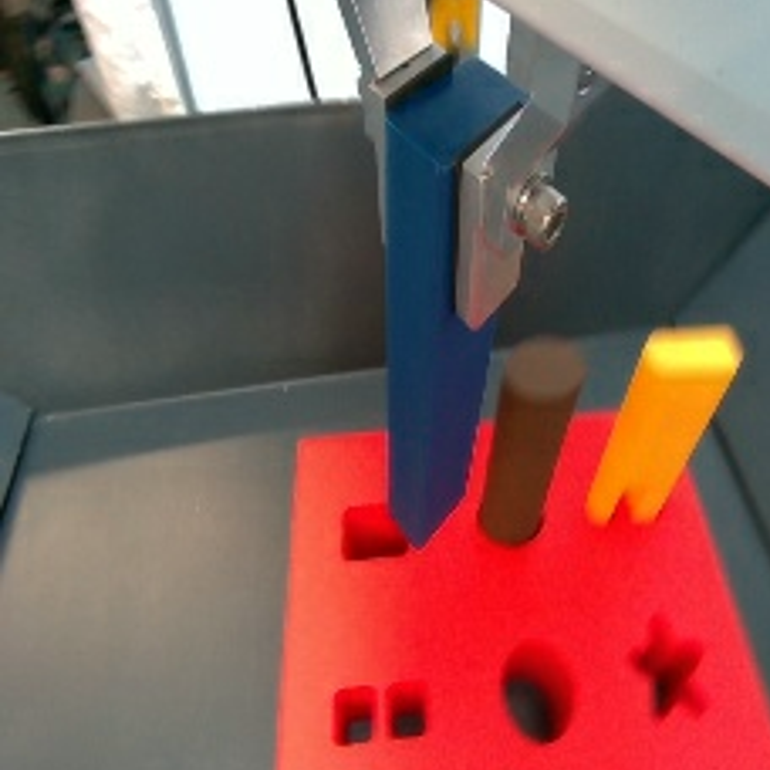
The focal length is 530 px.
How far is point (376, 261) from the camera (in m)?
0.370
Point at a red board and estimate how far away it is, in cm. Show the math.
Pixel: (633, 643)
Edge pixels: (288, 602), (731, 602)
Size in the image = 731 - 288 = 443 px
Real size ≈ 23.0 cm
Depth = focal length · real size / size in the image = 530 · 23.0 / 443 = 27.5 cm
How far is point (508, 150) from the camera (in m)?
0.113
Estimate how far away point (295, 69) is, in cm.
37.7
